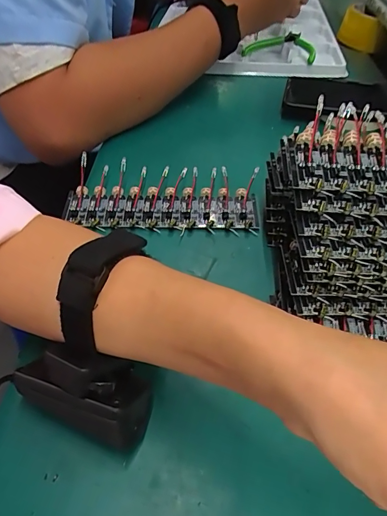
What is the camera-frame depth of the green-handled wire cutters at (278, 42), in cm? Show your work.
Edges: (242, 49), (315, 58)
True size across the view ≈ 10.5 cm
Apparent size = sqrt((315 - 242)^2 + (58 - 49)^2) = 74 px
Focal length ≈ 390 px
Distance from the camera = focal length * true size / apparent size = 390 * 10.5 / 74 = 55.3 cm
